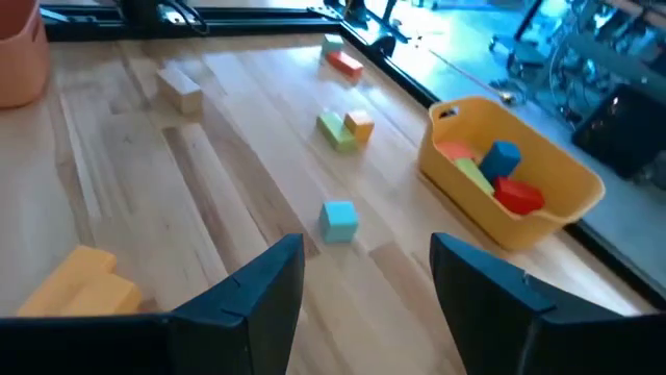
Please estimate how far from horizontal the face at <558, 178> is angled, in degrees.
81 deg
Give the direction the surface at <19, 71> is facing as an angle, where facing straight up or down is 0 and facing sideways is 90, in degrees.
87 deg
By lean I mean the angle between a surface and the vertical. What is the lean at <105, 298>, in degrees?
88 deg
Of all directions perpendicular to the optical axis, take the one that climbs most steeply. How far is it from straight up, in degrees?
45 deg
